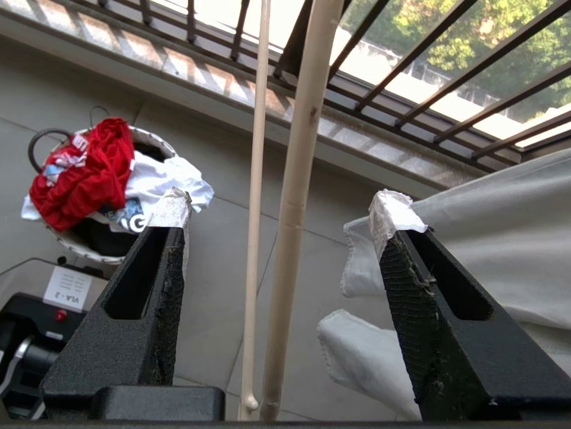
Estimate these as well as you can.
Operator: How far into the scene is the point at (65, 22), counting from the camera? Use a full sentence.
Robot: Relative to the camera, the point at (65, 22) sits at a depth of 1004mm.
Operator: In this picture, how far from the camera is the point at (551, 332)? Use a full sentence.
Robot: The camera is separated from the point at (551, 332) by 443mm.
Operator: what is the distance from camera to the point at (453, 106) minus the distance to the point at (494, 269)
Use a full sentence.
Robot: The extra depth of the point at (453, 106) over the point at (494, 269) is 543mm.
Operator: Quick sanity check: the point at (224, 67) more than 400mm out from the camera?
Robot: yes
